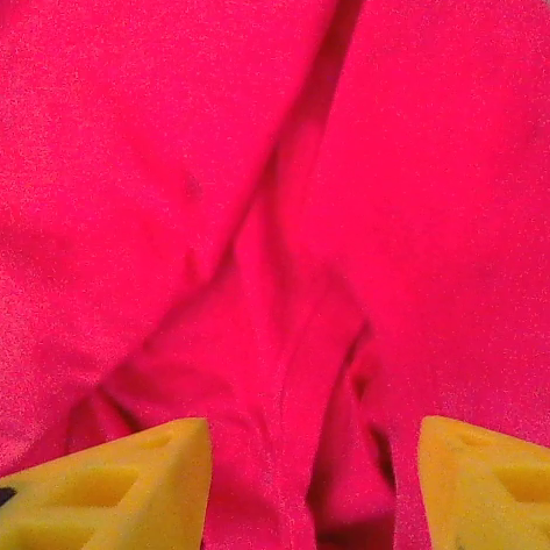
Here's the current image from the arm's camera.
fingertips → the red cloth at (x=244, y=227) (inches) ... 4.6
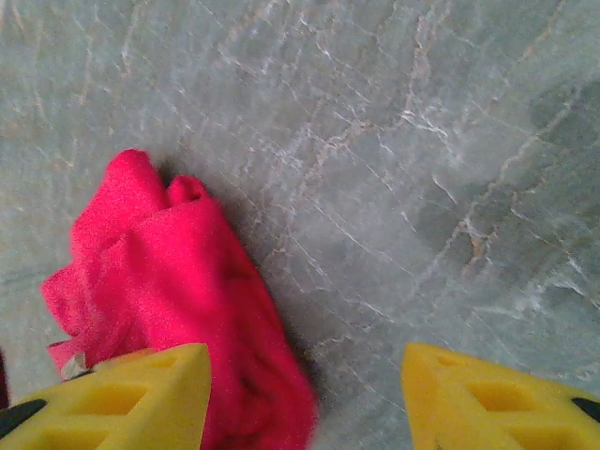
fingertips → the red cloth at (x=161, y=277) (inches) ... 4.3
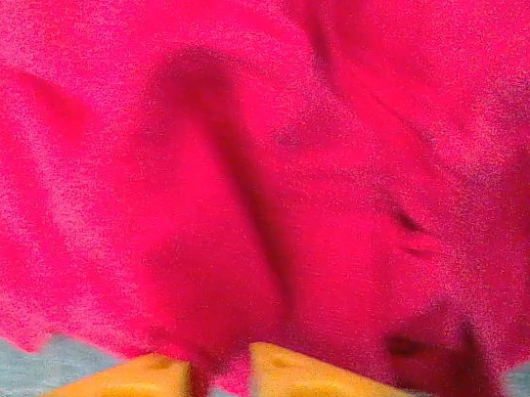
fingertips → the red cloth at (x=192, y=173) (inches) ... 2.3
